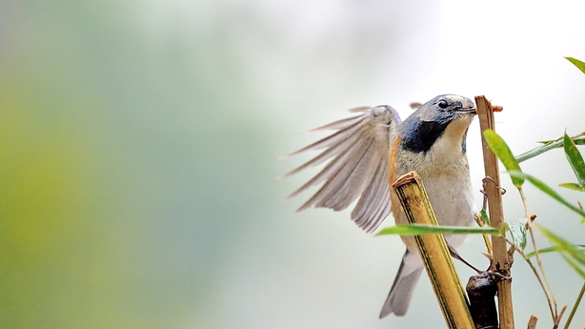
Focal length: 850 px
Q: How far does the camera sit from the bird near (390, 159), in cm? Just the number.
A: 40.7
